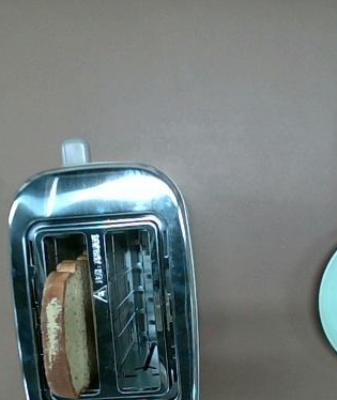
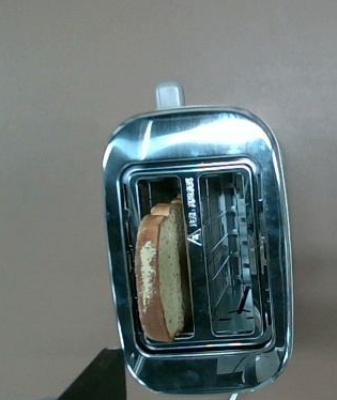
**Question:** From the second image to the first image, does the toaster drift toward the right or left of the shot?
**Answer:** Left.

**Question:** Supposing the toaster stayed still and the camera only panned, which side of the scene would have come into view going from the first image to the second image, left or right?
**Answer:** Left.

